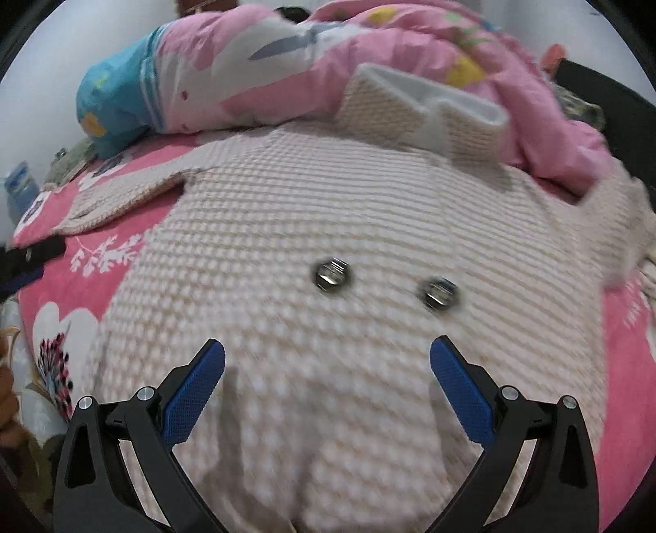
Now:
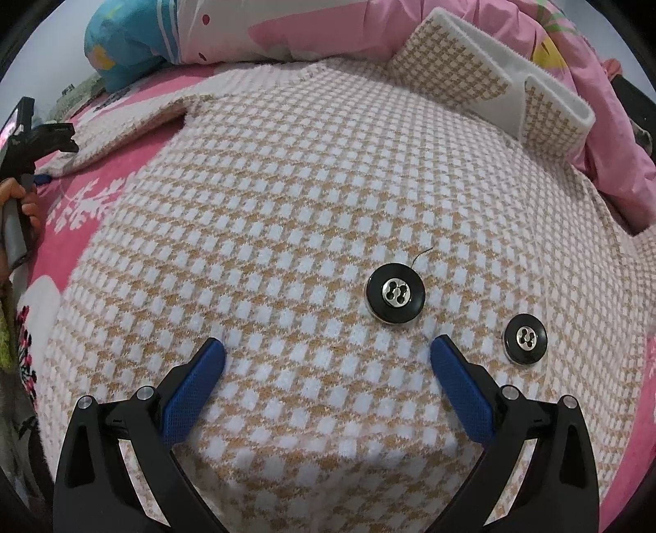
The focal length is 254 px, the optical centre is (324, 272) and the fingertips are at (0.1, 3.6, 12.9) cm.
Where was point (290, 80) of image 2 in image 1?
[258, 148]
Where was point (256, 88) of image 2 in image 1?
[233, 159]
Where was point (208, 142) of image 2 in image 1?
[204, 203]
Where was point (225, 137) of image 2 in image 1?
[216, 199]
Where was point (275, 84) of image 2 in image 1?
[247, 153]
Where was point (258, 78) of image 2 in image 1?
[233, 148]
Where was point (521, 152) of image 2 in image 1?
[447, 166]
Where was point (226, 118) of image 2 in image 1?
[215, 185]
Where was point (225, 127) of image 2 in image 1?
[215, 192]
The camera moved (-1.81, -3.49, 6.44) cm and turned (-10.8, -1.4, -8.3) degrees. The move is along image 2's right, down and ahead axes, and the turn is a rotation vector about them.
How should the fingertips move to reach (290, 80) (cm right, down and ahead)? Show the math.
In image 1: (258, 148)
Lens distortion: too large to triangulate
Estimated depth ≈ 20.4 cm
Right of the camera ≈ -3.5 cm
Down from the camera ≈ -19.7 cm
Offset = (right, down, depth) - fingertips = (-3.5, -19.7, 20.4) - (0.1, 3.6, 12.9) = (-3.6, -23.3, 7.5) cm
Between the fingers? no
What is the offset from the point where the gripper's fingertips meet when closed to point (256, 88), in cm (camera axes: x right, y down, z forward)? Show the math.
In image 1: (233, 159)
Lens distortion: too large to triangulate
Estimated depth ≈ 18.7 cm
Right of the camera ≈ -6.4 cm
Down from the camera ≈ -17.3 cm
Offset = (right, down, depth) - fingertips = (-6.4, -17.3, 18.7) - (0.1, 3.6, 12.9) = (-6.5, -20.9, 5.8) cm
Between the fingers? no
